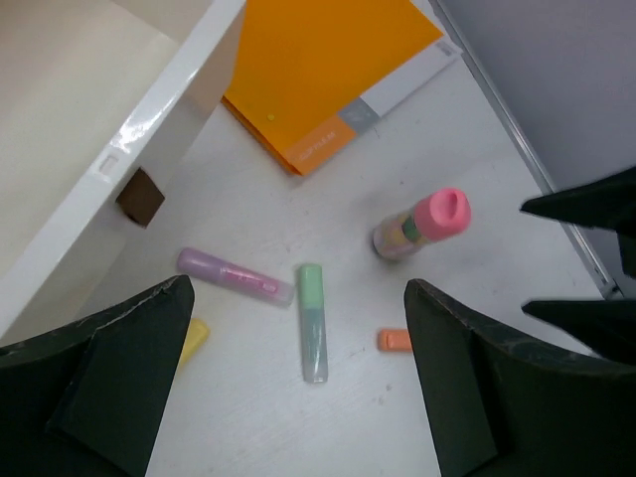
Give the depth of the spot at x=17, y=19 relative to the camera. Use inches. 8.8 in.
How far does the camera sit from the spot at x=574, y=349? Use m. 0.484 m.
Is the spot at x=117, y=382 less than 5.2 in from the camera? Yes.
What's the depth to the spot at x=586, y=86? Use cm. 49.3 cm.
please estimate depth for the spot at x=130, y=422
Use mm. 102 mm.
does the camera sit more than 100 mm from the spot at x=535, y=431 No.
